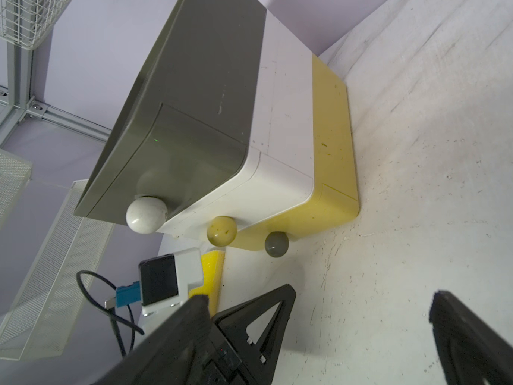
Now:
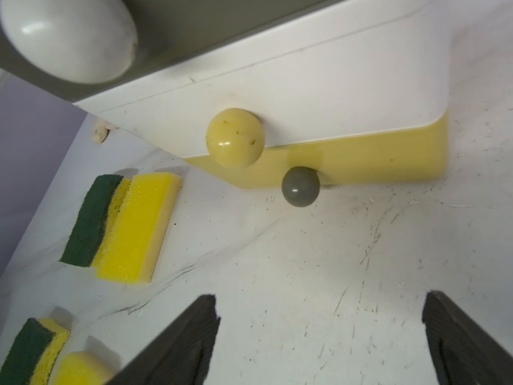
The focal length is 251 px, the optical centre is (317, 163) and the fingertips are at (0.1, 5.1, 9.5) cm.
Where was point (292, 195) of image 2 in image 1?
[271, 251]
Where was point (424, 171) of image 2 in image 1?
[339, 218]
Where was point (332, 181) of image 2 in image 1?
[295, 236]
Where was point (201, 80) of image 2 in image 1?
[197, 210]
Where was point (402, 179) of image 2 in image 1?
[335, 224]
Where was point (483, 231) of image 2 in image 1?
[380, 249]
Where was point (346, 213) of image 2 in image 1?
[312, 254]
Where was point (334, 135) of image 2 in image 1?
[271, 215]
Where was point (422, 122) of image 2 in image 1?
[303, 200]
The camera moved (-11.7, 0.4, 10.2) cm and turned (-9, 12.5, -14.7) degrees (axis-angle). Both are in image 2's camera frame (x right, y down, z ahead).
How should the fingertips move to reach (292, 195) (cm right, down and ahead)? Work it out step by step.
In image 1: (271, 251)
Lens distortion: small
Corrected for the turn = (271, 251) rotated by (9, -12.5, 14.7) degrees = (197, 192)
Disparity in x = 197 − 292 = -95 px
Pixels from centre = 197 − 317 = -120 px
Depth = (focal length × move right − pixels from centre × move ahead) / disparity = (251 × (-11.7) − (-120) × 10.2) / (-95) = (-2936.7 − (-1224)) / (-95) = -1712.7 / (-95) = 18.0 cm
Right of the camera = (x − centre x) × depth / focal length = (292 − 317) × 18.0 / 251 = -1.8 cm
Down from the camera = (y − centre y) × depth / focal length = (195 − 163) × 18.0 / 251 = 2.3 cm
From the fingertips = (right, down, depth) − fingertips = (-1.8, 2.3, 18.0) − (0.1, 5.1, 9.5) = (-1.9, -2.8, 8.5) cm
Would the fingertips close on that exact spot? no
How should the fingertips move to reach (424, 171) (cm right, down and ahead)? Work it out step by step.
In image 1: (339, 218)
Lens distortion: small
Corrected for the turn = (339, 218) rotated by (9, -12.5, 14.7) degrees = (275, 175)
Disparity in x = 275 − 424 = -149 px
Pixels from centre = 275 − 317 = -42 px
Depth = (focal length × move right − pixels from centre × move ahead) / disparity = (251 × (-11.7) − (-42) × 10.2) / (-149) = (-2936.7 − (-428.4)) / (-149) = -2508.3 / (-149) = 16.8 cm
Right of the camera = (x − centre x) × depth / focal length = (424 − 317) × 16.8 / 251 = 7.2 cm
Down from the camera = (y − centre y) × depth / focal length = (171 − 163) × 16.8 / 251 = 0.5 cm
From the fingertips = (right, down, depth) − fingertips = (7.2, 0.5, 16.8) − (0.1, 5.1, 9.5) = (7.1, -4.6, 7.3) cm
Would the fingertips close on that exact spot? no
